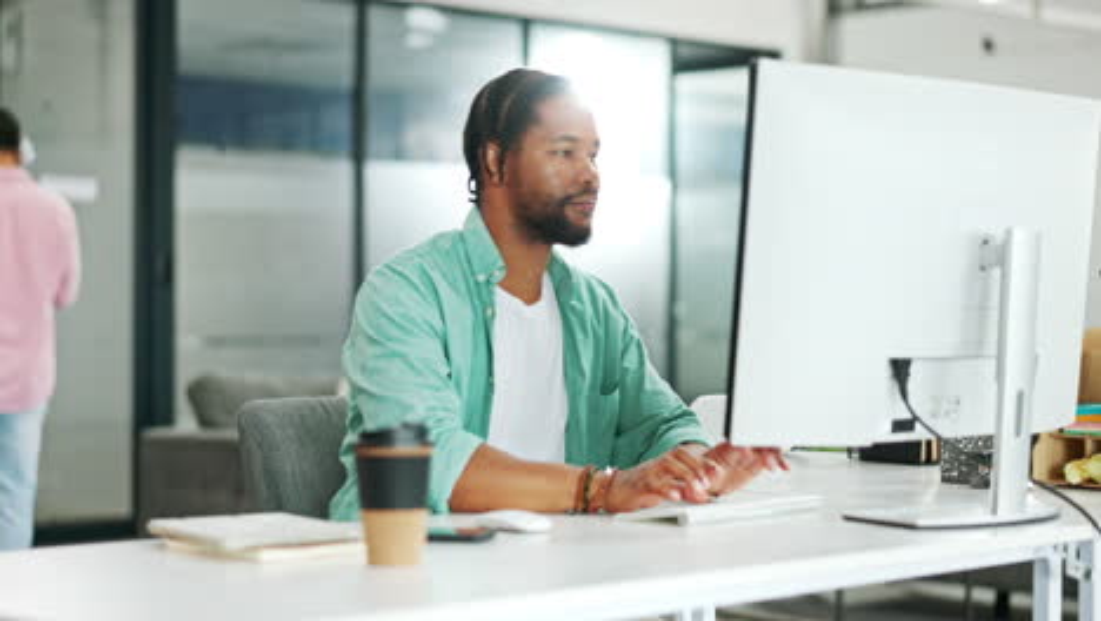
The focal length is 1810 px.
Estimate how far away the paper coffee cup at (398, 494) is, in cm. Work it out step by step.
Opposite edges: (395, 425), (395, 566)
Real span ~ 14.8 cm
Apparent span = 566 - 425 = 141 px
Distance from the camera = focal length * real span / apparent span = 1810 * 14.8 / 141 = 190.0 cm
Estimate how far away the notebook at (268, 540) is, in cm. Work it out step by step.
Opposite edges: (151, 536), (364, 536)
Real span ~ 24.3 cm
Apparent span = 364 - 151 = 213 px
Distance from the camera = focal length * real span / apparent span = 1810 * 24.3 / 213 = 206.5 cm
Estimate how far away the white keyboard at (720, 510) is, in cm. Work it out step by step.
Opposite edges: (622, 520), (824, 499)
Real span ~ 26.8 cm
Apparent span = sqrt((824 - 622)**2 + (520 - 499)**2) = 203 px
Distance from the camera = focal length * real span / apparent span = 1810 * 26.8 / 203 = 239.0 cm
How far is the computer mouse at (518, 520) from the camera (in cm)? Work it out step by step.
Opposite edges: (476, 517), (552, 524)
Real span ~ 9.5 cm
Apparent span = sqrt((552 - 476)**2 + (524 - 517)**2) = 76 px
Distance from the camera = focal length * real span / apparent span = 1810 * 9.5 / 76 = 226.2 cm
